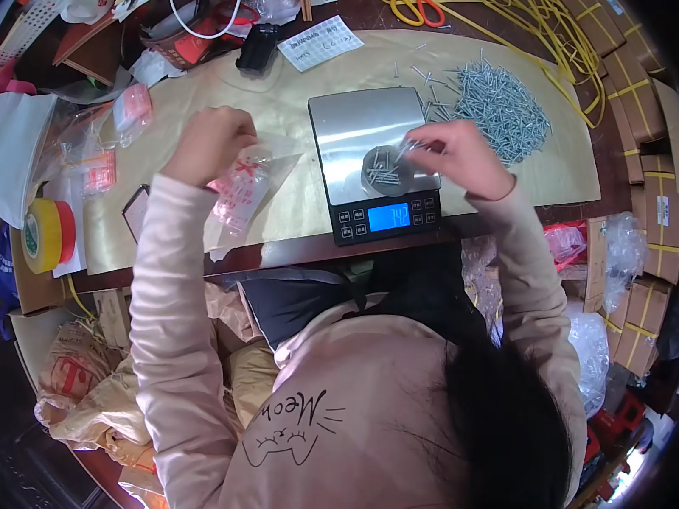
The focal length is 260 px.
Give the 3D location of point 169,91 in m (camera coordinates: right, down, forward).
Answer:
(-0.309, -0.308, 0.338)

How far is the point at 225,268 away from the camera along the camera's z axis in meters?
0.39

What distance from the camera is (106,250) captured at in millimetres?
353

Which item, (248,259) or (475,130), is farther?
(248,259)

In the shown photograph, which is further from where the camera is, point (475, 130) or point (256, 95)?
point (256, 95)

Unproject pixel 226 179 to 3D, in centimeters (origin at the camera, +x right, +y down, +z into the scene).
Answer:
(-14.5, -9.8, 30.6)

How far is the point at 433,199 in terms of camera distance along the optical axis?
36.2 centimetres

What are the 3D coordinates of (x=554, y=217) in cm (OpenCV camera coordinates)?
(45.3, -7.4, 40.3)

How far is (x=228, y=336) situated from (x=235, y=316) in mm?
375

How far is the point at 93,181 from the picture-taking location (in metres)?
0.32

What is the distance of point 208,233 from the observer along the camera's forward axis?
375 millimetres

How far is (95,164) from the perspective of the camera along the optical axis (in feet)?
1.01

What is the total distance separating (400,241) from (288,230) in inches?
6.53

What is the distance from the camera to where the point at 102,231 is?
35.0 centimetres

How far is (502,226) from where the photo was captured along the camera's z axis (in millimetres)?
247

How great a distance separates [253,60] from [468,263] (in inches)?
37.04

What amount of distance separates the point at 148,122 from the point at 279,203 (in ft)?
0.96

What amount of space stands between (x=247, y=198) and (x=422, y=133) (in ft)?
0.76

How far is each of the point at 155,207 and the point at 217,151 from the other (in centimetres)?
7.7

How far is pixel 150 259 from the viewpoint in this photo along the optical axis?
0.628 feet
